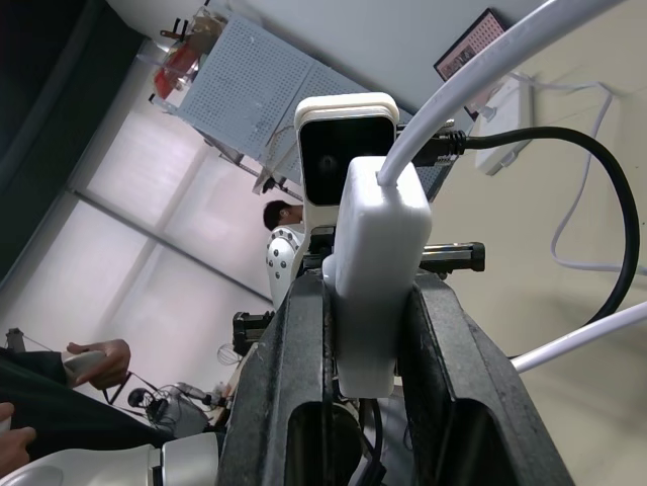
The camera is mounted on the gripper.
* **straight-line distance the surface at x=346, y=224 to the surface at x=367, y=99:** 122 millimetres
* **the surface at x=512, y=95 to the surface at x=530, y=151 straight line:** 126 millimetres
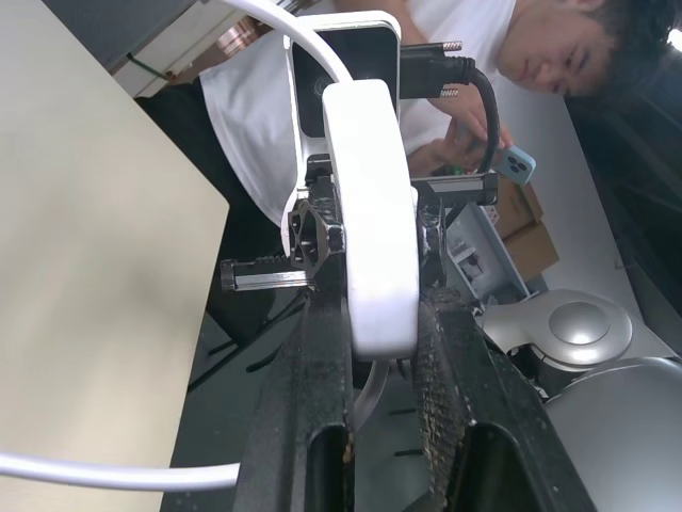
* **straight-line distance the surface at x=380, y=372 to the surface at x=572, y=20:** 819 millimetres
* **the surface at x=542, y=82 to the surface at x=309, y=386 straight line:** 851 millimetres
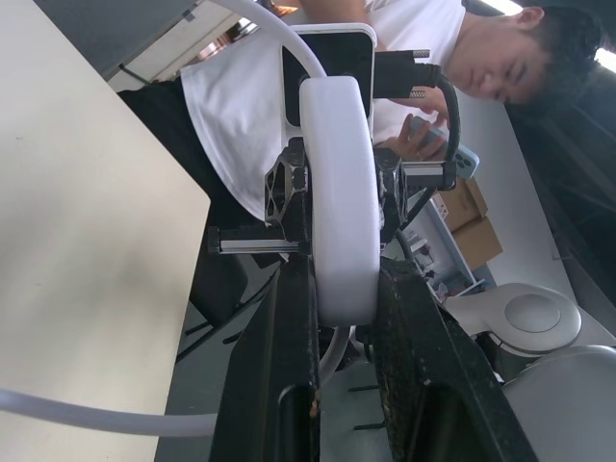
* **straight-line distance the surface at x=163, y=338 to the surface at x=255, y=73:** 579 millimetres
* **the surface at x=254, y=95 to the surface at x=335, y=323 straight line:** 752 millimetres
